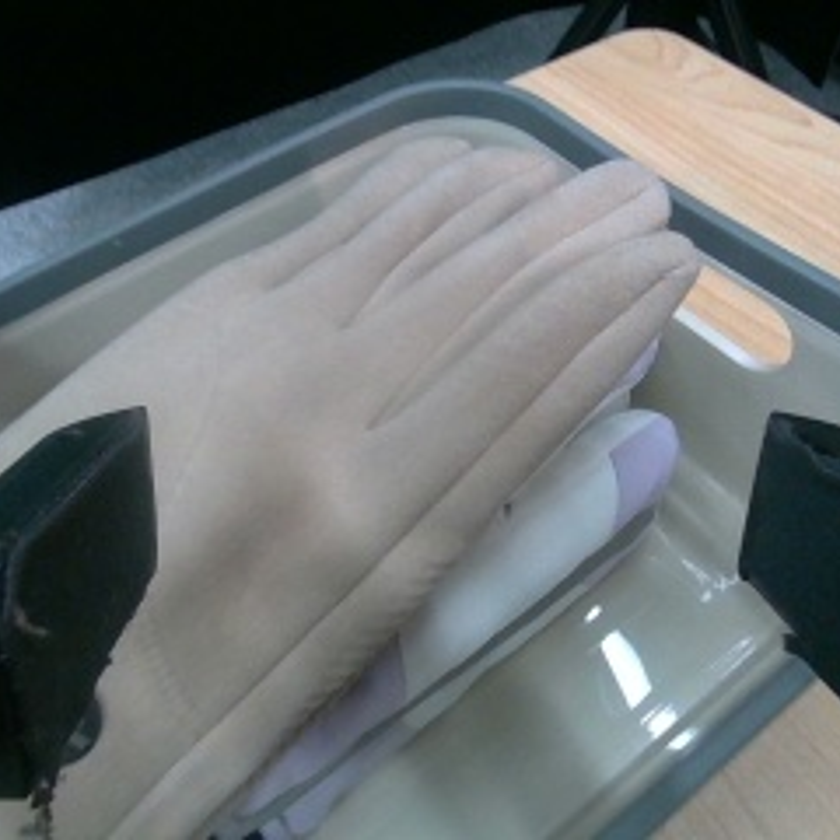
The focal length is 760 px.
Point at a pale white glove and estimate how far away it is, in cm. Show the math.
Pixel: (372, 369)
Endpoints: (154, 315), (429, 590)
Size in pixels = √((429 − 154)² + (590 − 315)²) = 389 px
Real size ≈ 8.0 cm
Depth = focal length × real size / size in pixels = 760 × 8.0 / 389 = 15.6 cm
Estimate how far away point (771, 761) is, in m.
0.200
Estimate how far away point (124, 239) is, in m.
0.216
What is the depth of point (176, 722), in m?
0.137
